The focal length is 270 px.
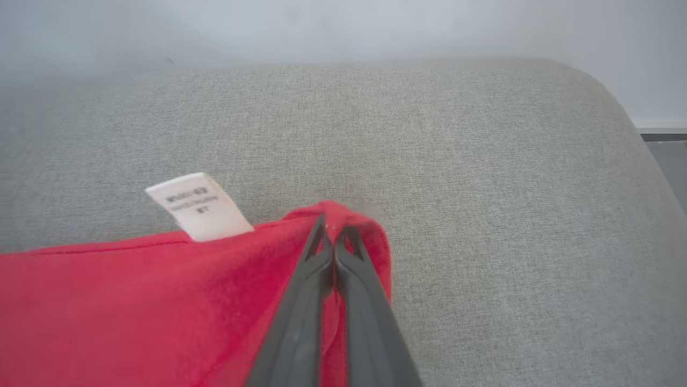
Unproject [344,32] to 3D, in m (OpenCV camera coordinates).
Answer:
(-0.002, -0.230, 0.330)

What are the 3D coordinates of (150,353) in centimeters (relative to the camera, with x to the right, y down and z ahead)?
(-9.8, 7.0, 12.8)

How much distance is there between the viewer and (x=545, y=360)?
144 millimetres

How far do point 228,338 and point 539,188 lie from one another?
0.730 ft

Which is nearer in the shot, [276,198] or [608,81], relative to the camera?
[276,198]

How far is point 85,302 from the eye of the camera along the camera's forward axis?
136mm

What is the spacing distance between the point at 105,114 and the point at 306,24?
9.51 inches

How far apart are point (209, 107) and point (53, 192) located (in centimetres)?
12.0

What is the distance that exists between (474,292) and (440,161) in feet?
0.302

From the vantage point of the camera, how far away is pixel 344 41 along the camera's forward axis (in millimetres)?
342

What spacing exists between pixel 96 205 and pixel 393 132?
0.210m

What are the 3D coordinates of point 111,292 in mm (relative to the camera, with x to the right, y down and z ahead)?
(-126, 42, 137)

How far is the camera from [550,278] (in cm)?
16.2

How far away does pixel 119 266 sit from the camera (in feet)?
0.470

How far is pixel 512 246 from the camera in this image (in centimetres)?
16.8

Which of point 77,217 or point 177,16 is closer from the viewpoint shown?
point 77,217

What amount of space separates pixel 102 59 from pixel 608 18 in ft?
2.197

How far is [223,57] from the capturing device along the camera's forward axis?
1.154ft

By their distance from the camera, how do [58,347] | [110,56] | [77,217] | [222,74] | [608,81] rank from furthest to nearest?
1. [608,81]
2. [110,56]
3. [222,74]
4. [77,217]
5. [58,347]

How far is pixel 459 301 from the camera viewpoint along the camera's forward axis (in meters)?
0.153

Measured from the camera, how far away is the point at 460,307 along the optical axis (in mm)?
152

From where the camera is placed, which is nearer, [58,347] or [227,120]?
[58,347]

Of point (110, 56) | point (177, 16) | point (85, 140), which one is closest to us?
point (85, 140)
